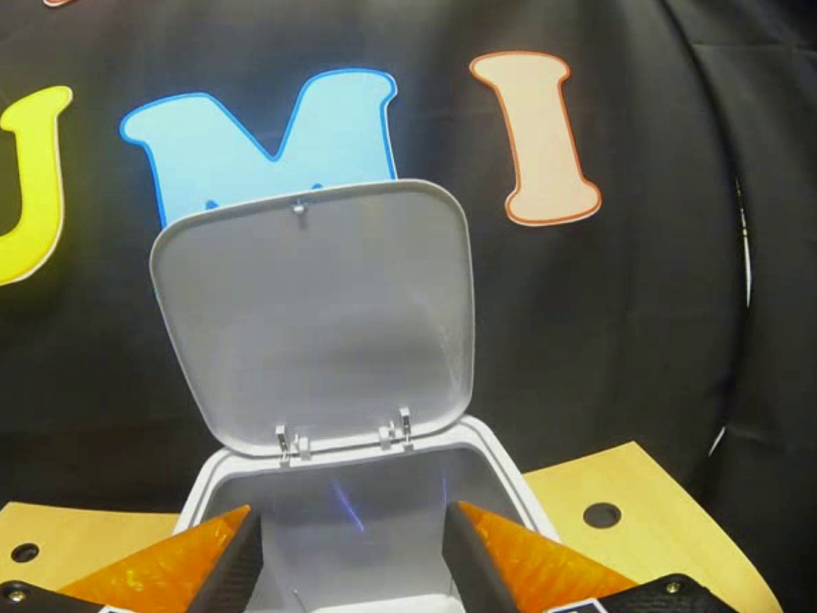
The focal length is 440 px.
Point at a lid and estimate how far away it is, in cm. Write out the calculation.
Pixel: (311, 278)
Edges: (171, 339), (472, 300)
Size in pixels = √((472 - 171)² + (339 - 300)²) = 304 px
True size ≈ 19.9 cm
Depth = focal length × true size / size in pixels = 440 × 19.9 / 304 = 28.8 cm
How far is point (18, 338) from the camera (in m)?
0.485
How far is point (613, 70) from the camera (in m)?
0.475
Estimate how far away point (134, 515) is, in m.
0.541
